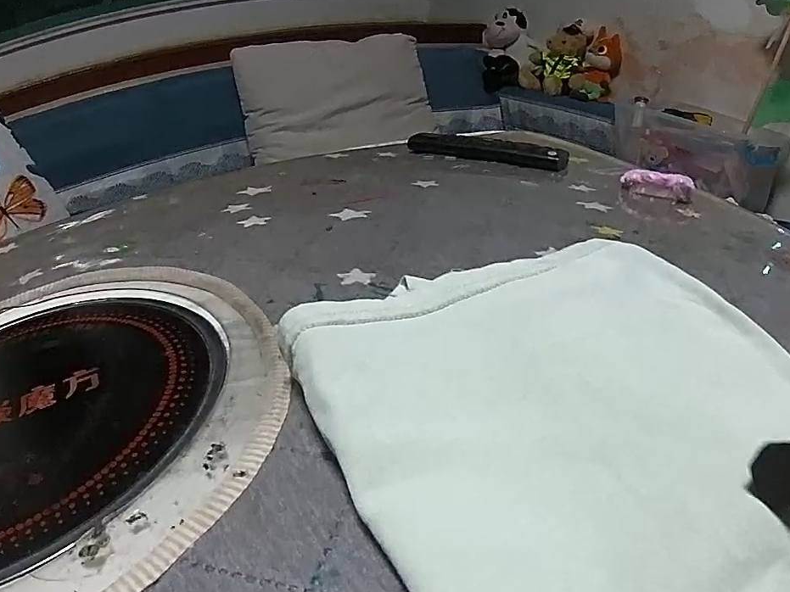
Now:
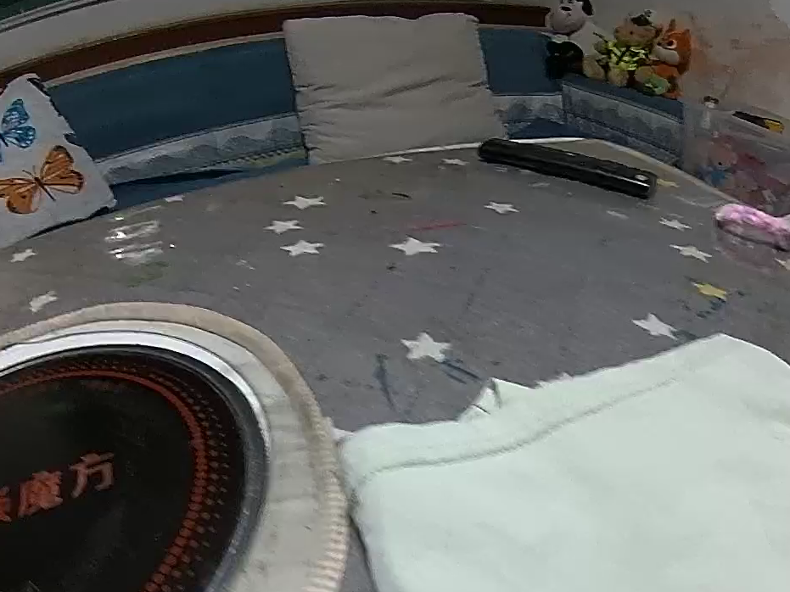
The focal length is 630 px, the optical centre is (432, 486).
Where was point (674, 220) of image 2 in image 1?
[581, 185]
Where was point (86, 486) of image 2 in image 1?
[77, 390]
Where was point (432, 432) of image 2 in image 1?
[352, 304]
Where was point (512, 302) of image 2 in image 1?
[430, 245]
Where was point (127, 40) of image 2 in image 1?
[81, 74]
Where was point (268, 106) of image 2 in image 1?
[218, 133]
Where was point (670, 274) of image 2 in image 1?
[571, 220]
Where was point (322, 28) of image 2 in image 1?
[268, 54]
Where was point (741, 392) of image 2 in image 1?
[608, 270]
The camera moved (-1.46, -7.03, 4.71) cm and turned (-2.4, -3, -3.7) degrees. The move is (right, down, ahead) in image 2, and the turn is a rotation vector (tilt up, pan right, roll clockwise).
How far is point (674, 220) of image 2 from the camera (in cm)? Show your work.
In image 1: (581, 185)
Lens distortion: too large to triangulate
Depth ≈ 44.4 cm
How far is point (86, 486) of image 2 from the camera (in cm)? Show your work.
In image 1: (77, 390)
Lens distortion: too large to triangulate
Depth ≈ 23.2 cm
